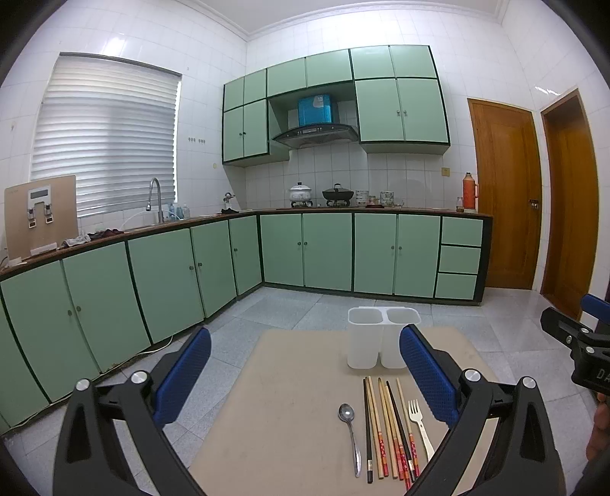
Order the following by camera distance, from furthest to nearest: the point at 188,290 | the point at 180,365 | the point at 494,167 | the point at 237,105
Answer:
the point at 237,105, the point at 494,167, the point at 188,290, the point at 180,365

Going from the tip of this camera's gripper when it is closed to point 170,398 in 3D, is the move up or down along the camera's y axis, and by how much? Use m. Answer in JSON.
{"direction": "down", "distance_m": 0.020}

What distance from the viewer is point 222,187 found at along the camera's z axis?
8.030 feet

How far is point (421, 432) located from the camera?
273 mm

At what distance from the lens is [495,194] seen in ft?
5.621

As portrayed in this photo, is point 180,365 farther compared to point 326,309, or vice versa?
point 326,309

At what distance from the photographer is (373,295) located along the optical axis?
78.33 inches

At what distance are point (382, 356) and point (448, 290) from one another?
1604 mm

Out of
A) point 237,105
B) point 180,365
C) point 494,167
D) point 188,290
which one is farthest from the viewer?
point 237,105

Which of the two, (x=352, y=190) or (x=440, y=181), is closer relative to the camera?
(x=440, y=181)

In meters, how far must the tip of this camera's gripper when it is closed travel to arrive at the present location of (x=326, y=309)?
1.771

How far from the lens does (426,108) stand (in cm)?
145.1

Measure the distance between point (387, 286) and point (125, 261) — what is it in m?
1.942

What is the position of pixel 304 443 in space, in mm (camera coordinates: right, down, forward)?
(-1, 292, 288)

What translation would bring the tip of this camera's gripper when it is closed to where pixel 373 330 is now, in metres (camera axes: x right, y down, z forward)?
(0.133, 0.103, 0.299)

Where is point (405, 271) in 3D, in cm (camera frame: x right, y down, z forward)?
(83.0, 9.9, 180.9)

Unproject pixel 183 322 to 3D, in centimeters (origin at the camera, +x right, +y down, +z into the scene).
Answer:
(-84.9, 44.5, 144.3)

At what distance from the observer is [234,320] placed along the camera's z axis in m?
1.714

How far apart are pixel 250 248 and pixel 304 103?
1570 millimetres

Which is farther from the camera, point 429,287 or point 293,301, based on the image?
point 293,301

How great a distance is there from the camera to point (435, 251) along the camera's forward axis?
166.5 centimetres

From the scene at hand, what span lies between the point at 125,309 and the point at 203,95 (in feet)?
7.462

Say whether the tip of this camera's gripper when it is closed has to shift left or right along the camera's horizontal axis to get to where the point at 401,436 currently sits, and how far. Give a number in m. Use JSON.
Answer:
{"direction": "right", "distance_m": 0.157}

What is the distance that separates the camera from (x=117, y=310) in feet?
3.270

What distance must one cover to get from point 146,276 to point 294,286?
4.633ft

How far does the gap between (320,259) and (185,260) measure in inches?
45.54

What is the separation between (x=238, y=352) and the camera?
131.5 cm
